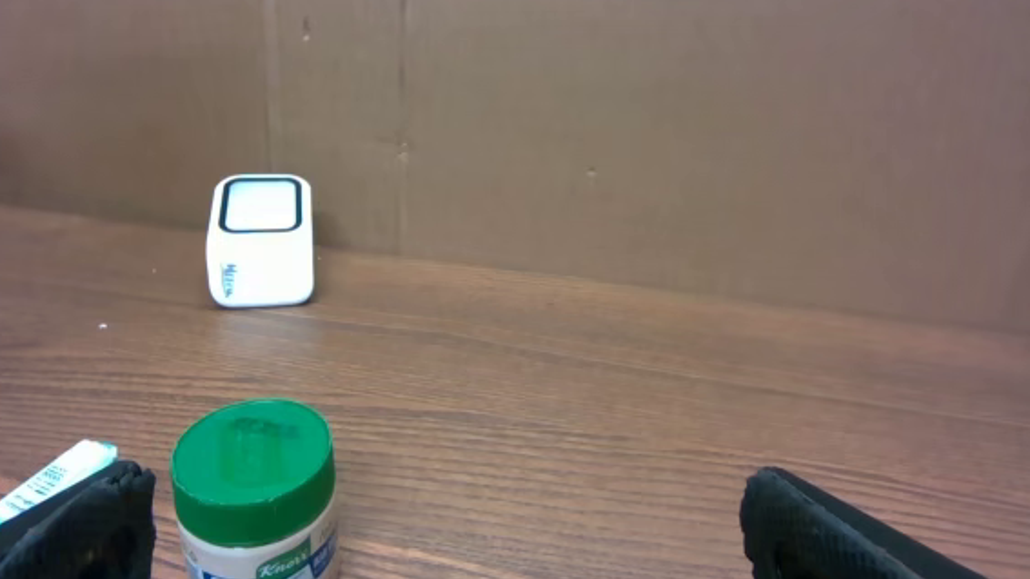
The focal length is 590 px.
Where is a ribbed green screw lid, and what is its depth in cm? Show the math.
Location: (255, 452)
Edge pixels: (172, 481), (333, 465)
Apparent span = sqrt((333 - 172)^2 + (481 - 465)^2) = 162 px
Real span: about 6.2 cm
Depth = focal length * real span / apparent span = 590 * 6.2 / 162 = 22.6 cm
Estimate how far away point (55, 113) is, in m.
0.675
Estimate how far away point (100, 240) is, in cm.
64.7
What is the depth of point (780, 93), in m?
0.527
